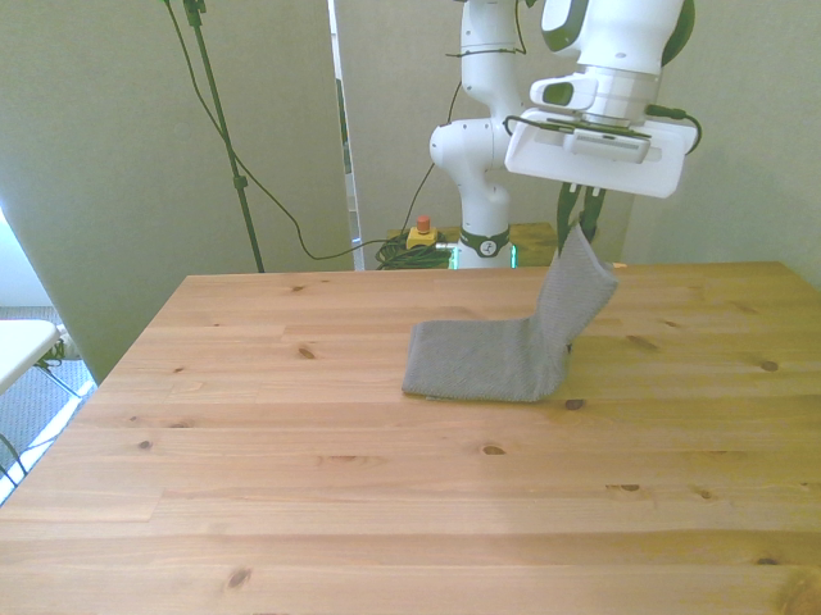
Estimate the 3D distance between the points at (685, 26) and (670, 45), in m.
0.023
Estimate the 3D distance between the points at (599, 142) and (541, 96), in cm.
8.7
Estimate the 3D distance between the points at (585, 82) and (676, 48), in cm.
16.0
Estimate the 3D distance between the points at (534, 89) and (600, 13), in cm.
9.2
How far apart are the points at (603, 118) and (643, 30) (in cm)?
8.8
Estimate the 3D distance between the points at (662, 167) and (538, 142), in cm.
14.2
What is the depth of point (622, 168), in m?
0.577
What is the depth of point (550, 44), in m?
0.598
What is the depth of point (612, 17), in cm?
49.9
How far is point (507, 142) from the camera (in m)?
0.588
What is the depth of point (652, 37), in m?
0.501
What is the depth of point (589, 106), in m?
0.536
